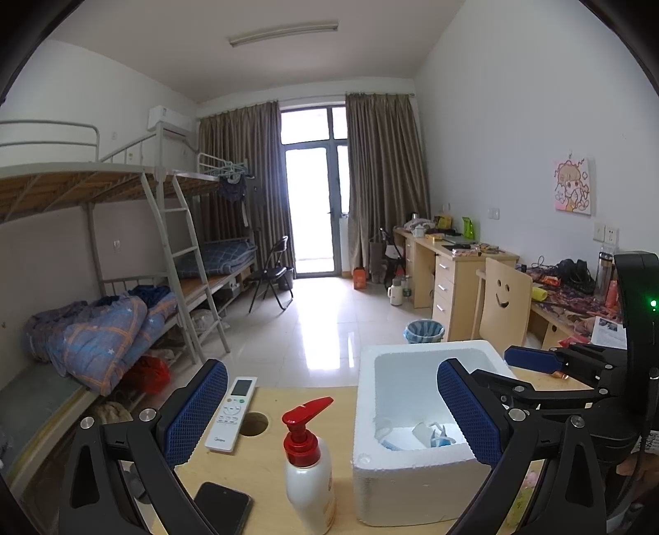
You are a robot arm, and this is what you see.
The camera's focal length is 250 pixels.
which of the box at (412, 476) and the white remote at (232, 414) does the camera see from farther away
The white remote
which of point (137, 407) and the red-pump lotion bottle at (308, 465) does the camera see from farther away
Point (137, 407)
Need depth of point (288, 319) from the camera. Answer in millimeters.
2489 mm
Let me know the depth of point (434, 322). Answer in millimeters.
1622 mm
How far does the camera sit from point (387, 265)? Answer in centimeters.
306.6 cm
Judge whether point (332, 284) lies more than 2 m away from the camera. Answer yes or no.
Yes
